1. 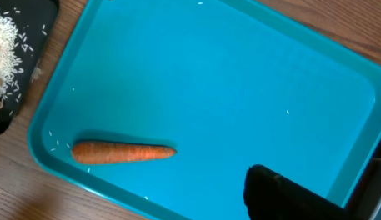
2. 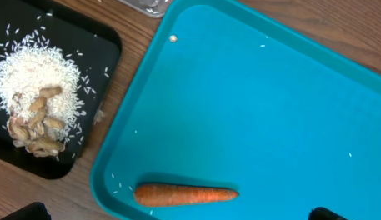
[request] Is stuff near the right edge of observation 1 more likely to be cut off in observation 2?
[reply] Yes
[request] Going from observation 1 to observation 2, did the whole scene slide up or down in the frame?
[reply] Down
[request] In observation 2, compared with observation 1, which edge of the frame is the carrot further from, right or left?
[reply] Left
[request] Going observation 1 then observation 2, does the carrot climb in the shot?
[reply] No
